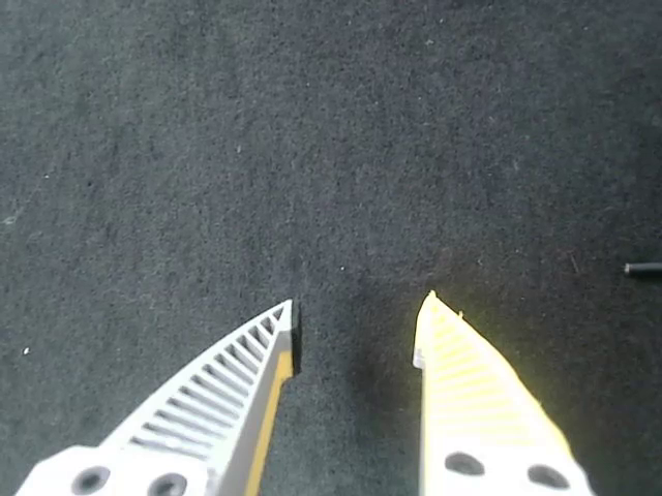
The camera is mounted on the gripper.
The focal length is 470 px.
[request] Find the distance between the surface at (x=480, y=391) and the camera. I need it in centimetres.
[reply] 9
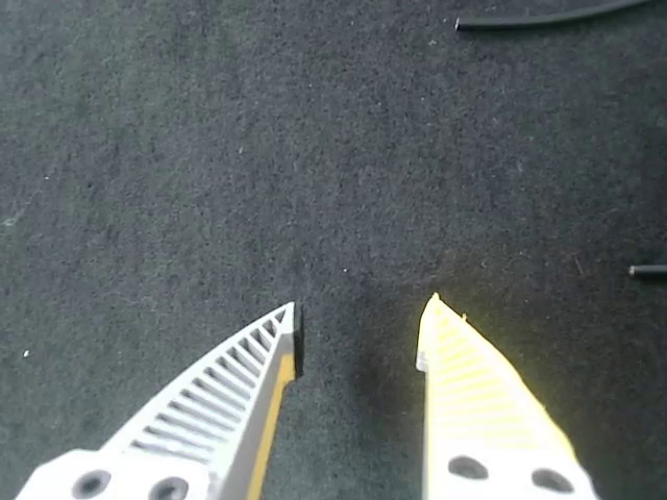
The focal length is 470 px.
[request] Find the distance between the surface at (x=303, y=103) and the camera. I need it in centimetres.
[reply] 16
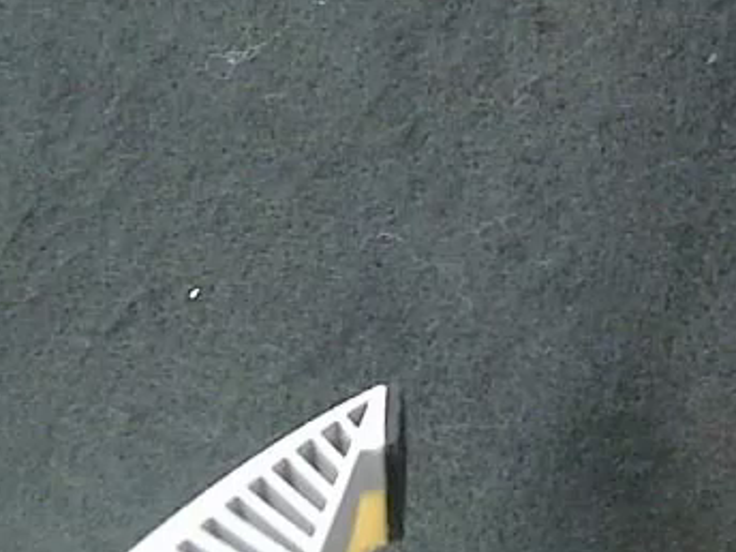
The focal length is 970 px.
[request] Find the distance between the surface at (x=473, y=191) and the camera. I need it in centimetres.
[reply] 18
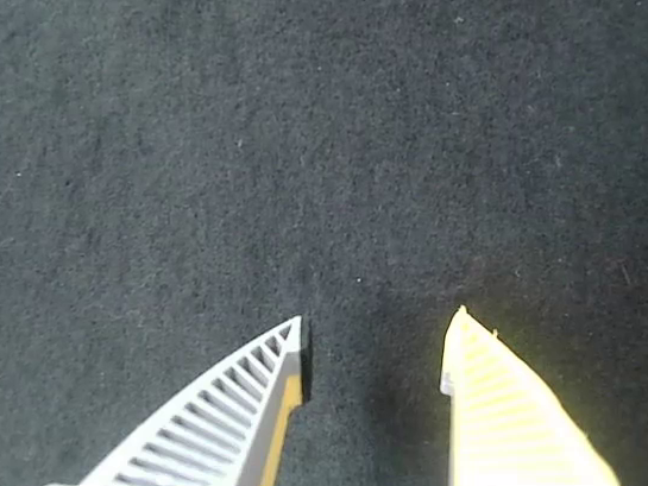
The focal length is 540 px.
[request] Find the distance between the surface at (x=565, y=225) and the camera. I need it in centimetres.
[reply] 14
